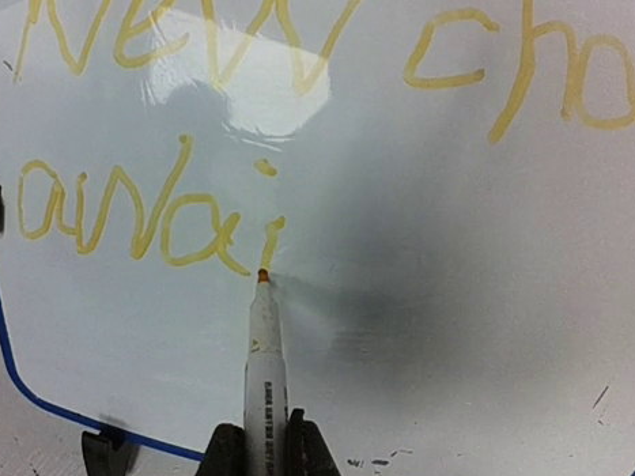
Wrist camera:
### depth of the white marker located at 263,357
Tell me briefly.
11.3cm from the camera.

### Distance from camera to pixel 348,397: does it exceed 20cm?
Nope

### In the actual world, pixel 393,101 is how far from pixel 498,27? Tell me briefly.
Looks like 3.4cm.

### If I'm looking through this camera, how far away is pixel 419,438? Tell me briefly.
Somewhere near 16.3cm.

